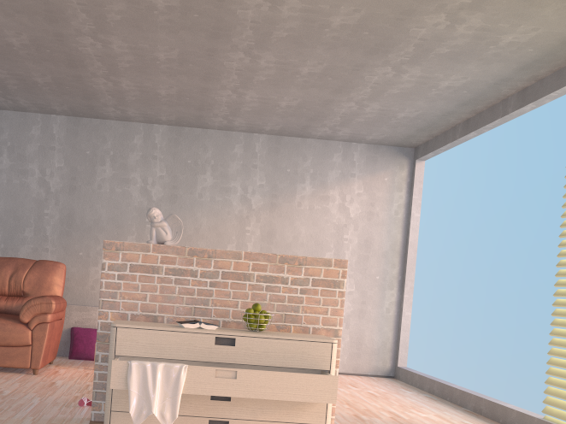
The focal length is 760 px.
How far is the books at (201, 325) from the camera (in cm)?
407.8
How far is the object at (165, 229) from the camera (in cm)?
441.2
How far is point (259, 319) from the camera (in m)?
4.108
